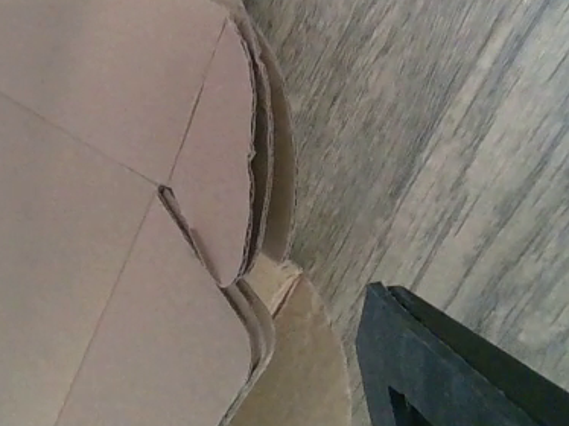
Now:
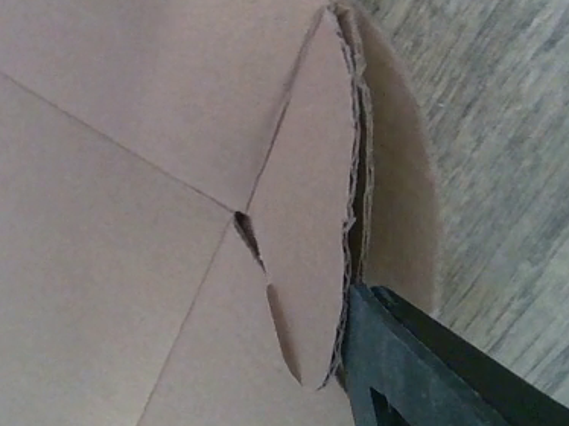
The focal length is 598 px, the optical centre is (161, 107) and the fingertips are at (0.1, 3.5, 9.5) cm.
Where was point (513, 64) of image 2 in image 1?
[362, 65]
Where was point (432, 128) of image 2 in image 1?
[311, 116]
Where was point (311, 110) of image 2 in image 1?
[219, 89]
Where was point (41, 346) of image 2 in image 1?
out of view
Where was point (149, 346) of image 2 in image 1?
[87, 305]
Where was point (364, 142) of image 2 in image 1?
[262, 98]
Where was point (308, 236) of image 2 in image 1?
[220, 176]
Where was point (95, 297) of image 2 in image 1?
[47, 266]
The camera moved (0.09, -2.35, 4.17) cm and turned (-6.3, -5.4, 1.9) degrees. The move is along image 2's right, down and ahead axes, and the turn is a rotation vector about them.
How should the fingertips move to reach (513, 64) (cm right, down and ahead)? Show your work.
In image 1: (362, 65)
Lens distortion: small
Corrected for the turn = (362, 65) rotated by (6.3, 5.4, -1.9) degrees = (428, -13)
Parallax in x = 428 - 513 = -85 px
Pixels from centre = 428 - 161 = 267 px
Depth = (focal length × move right - pixels from centre × move ahead) / parallax = (598 × 0.09 - 267 × 4.17) / (-85) = (53.82 - 1113.39) / (-85) = -1059.57 / (-85) = 12.5 cm
Right of the camera = (x - centre x) × depth / focal length = (513 - 161) × 12.5 / 598 = 7.4 cm
Down from the camera = (y - centre y) × depth / focal length = (64 - 107) × 12.5 / 598 = -0.9 cm
Offset = (right, down, depth) - fingertips = (7.4, -0.9, 12.5) - (0.1, 3.5, 9.5) = (7.3, -4.4, 3.0) cm
Between the fingers? no
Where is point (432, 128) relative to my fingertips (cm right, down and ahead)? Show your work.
In image 1: (311, 116)
Lens distortion: small
Corrected for the turn = (311, 116) rotated by (6.3, 5.4, -1.9) degrees = (373, 43)
Parallax in y = 43 - 128 = -85 px
Pixels from centre = 43 - 107 = -64 px
Depth = (focal length × move down - pixels from centre × move ahead) / parallax = (598 × (-2.35) - (-64) × 4.17) / (-85) = (-1405.3 - (-266.88)) / (-85) = -1138.42 / (-85) = 13.4 cm
Right of the camera = (x - centre x) × depth / focal length = (432 - 161) × 13.4 / 598 = 6.1 cm
Down from the camera = (y - centre y) × depth / focal length = (128 - 107) × 13.4 / 598 = 0.5 cm
Offset = (right, down, depth) - fingertips = (6.1, 0.5, 13.4) - (0.1, 3.5, 9.5) = (6.0, -3.0, 3.9) cm
Between the fingers? no
